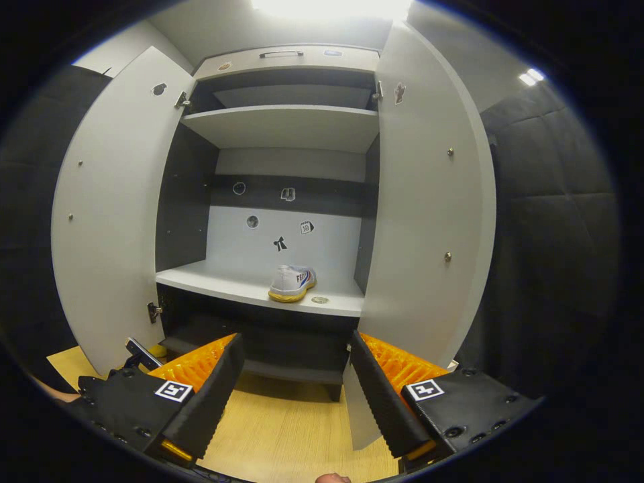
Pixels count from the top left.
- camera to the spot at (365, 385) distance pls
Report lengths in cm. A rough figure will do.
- approximately 9 cm
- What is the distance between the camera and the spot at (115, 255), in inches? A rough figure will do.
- approximately 10 in
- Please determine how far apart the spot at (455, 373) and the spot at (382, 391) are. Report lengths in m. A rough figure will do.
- approximately 0.04 m
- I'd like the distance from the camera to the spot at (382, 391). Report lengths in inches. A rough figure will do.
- approximately 3 in
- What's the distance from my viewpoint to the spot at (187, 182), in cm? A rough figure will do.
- approximately 49 cm
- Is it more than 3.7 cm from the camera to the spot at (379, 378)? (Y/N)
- Y
